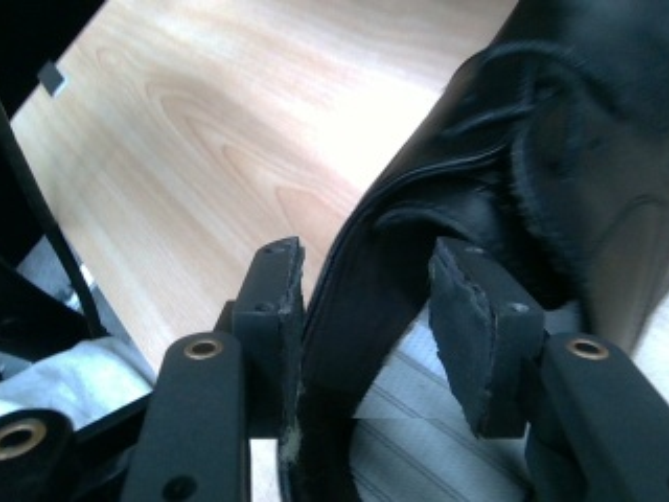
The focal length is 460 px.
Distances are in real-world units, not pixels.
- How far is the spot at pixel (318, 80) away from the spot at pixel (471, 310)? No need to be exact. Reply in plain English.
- I get 23 centimetres.
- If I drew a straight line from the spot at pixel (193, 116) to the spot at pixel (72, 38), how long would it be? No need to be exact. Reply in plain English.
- About 23 centimetres.
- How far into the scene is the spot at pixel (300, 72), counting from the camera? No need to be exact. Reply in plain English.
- It's roughly 29 centimetres from the lens.
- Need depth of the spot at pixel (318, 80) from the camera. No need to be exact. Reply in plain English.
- The spot at pixel (318, 80) sits about 28 centimetres away.
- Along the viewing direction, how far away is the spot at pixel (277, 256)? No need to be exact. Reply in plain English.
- The spot at pixel (277, 256) sits about 10 centimetres away.
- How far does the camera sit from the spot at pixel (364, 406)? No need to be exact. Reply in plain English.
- Around 18 centimetres.
